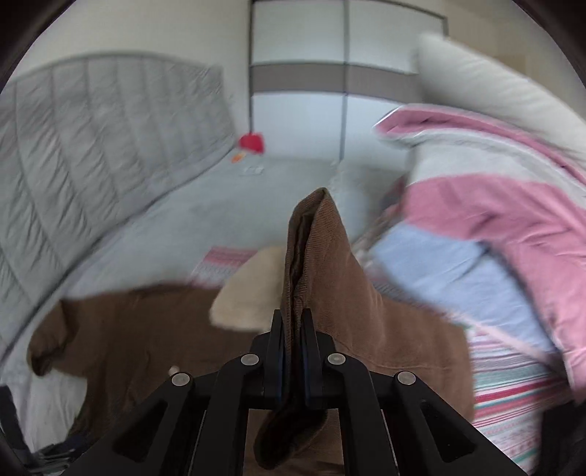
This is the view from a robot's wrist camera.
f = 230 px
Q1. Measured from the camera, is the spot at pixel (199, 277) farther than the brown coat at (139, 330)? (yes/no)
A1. Yes

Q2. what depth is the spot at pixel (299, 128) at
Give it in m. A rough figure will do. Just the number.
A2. 1.74

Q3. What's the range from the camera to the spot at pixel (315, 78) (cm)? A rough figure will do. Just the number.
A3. 144

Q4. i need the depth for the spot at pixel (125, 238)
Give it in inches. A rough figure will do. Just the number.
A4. 21

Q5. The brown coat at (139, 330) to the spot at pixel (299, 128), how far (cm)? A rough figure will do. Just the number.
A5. 192

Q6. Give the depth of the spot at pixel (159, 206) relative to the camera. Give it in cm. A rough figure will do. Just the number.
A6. 72

